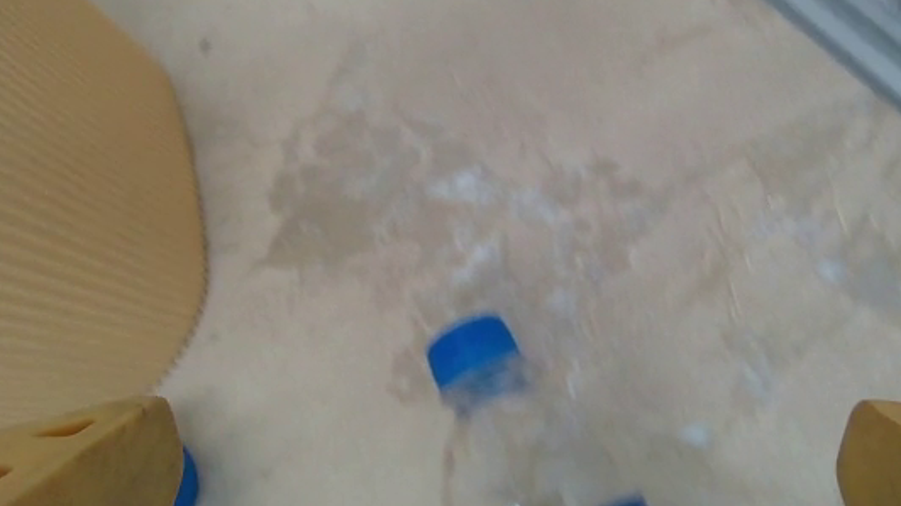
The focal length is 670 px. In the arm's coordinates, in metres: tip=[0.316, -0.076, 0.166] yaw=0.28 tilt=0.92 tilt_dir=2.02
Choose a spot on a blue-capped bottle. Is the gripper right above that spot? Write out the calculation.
Blue-capped bottle: pixel (534, 481)
Spot straight below the gripper: (606, 470)
Offset right in the image ≈ -0.025 m
Offset up in the image ≈ -0.003 m
Image right, in the arm's axes = (cos(yaw), sin(yaw)) = (cos(0.28), sin(0.28)) = (0.961, 0.276)
Image up, in the arm's axes = (-sin(yaw), cos(yaw)) = (-0.276, 0.961)
Move = offset right × image right + offset up × image up = -0.025 × (0.961, 0.276) + (-0.003) × (-0.276, 0.961) = (-0.023, -0.010) m
Goal = tip + move = (0.316, -0.076) + (-0.023, -0.010) = (0.293, -0.086) m
Length of the move = √((-0.023)² + (-0.010)²) = 0.025 m
Lined up (within 0.02 m)? 0.025 ≥ 0.02, so no
